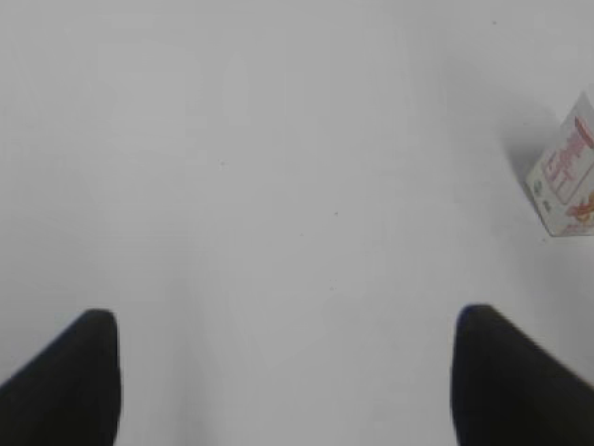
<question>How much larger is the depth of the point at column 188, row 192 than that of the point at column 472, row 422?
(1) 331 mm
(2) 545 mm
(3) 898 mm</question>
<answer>1</answer>
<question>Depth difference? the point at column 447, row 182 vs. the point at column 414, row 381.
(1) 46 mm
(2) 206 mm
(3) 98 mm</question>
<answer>3</answer>
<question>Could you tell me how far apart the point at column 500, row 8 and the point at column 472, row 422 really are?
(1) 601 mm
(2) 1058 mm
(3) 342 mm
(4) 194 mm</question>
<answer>1</answer>
